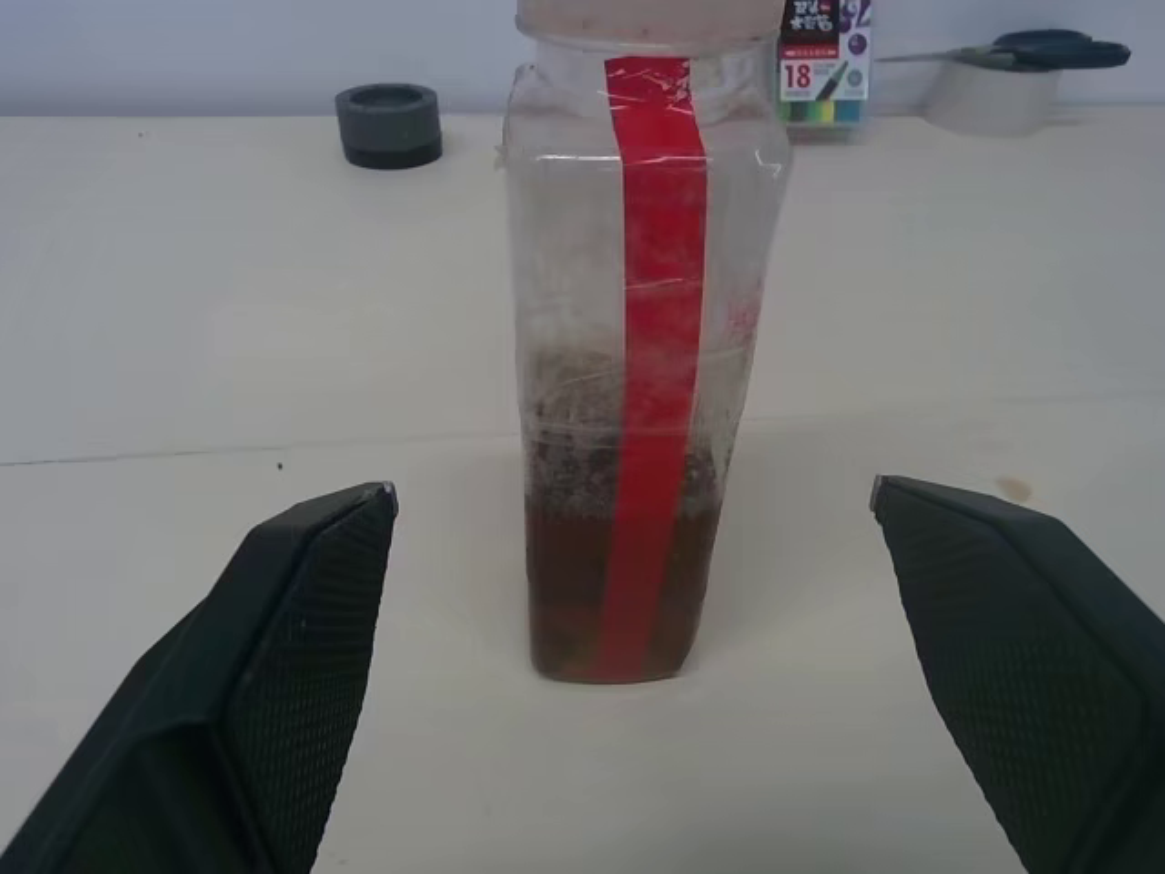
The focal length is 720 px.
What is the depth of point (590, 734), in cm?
17.1
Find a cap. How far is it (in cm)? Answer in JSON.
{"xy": [390, 122], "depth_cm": 43.2}
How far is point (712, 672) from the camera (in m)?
0.184
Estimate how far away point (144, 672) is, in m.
0.062
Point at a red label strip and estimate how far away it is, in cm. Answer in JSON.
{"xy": [658, 132], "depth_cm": 10.9}
